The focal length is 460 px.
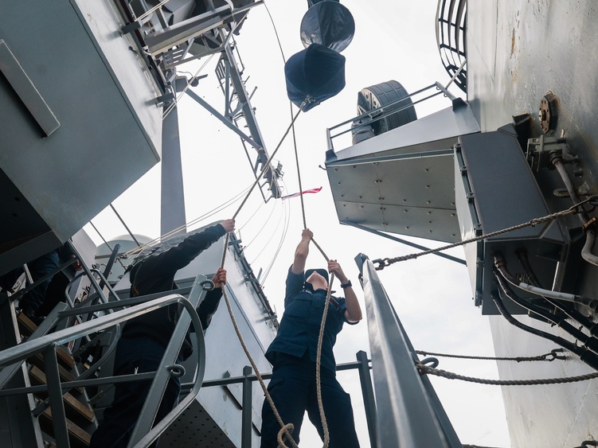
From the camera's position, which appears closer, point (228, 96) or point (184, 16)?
point (184, 16)

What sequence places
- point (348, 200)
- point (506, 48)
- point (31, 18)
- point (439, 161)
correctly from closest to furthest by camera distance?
point (31, 18), point (506, 48), point (439, 161), point (348, 200)

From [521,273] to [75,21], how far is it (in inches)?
118

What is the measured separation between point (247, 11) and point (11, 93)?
625cm

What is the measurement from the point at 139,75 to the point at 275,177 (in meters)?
7.42

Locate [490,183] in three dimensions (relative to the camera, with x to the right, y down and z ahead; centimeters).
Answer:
(120, -25, 301)

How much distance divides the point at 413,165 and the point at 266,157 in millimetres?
6075

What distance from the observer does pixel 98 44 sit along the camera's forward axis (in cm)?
268

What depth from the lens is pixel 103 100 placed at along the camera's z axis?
2.76 m

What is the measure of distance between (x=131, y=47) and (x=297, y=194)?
9.30 ft

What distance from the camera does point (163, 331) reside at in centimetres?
288

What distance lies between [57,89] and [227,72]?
24.0 ft

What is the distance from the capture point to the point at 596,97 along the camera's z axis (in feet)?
7.74

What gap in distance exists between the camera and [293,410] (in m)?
2.92

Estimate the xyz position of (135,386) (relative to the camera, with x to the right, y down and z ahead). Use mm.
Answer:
(-922, 918, 2491)

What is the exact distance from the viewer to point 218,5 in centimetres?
706

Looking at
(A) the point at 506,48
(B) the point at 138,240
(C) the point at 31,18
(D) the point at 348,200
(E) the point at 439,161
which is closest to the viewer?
(C) the point at 31,18

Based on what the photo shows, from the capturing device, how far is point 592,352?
249 centimetres

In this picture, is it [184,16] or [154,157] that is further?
[184,16]

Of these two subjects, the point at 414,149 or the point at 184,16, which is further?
the point at 184,16

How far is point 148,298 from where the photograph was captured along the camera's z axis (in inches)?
103

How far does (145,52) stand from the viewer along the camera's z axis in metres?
3.41

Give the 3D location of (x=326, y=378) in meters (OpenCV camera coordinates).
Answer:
(0.18, 1.04, 3.06)
